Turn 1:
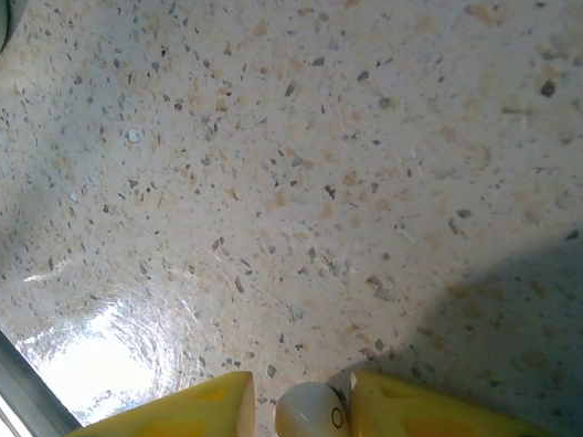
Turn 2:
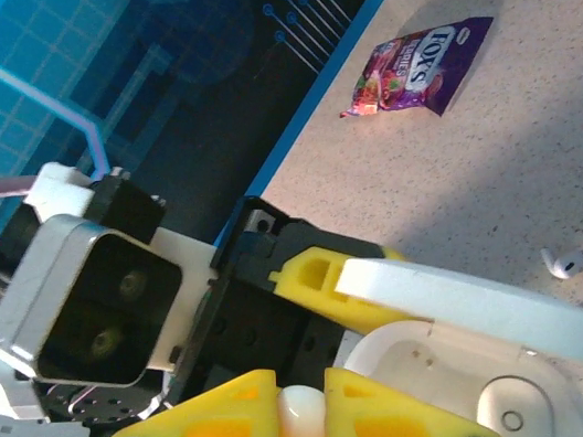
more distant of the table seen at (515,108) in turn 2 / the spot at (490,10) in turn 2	the spot at (490,10) in turn 2
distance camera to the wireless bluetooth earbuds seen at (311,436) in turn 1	85 mm
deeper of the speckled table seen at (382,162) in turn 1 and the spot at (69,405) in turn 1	the spot at (69,405) in turn 1
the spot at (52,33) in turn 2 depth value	574 mm
